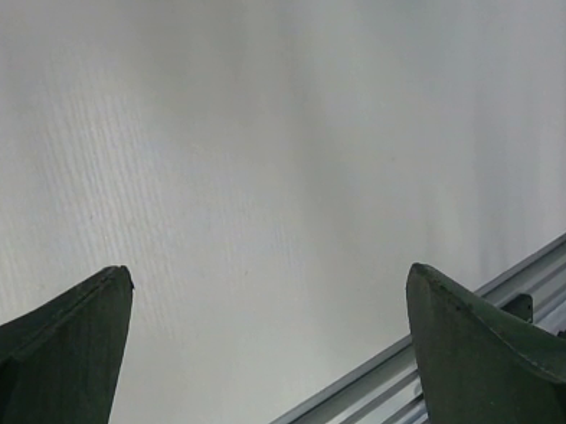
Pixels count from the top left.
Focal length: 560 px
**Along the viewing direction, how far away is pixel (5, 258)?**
292 millimeters

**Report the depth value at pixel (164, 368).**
367 millimeters

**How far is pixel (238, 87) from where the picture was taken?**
375 millimeters

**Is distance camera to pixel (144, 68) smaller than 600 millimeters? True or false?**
true

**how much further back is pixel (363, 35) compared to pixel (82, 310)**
339 millimeters

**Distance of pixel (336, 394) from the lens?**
488 millimeters

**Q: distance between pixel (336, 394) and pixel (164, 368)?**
182 millimeters

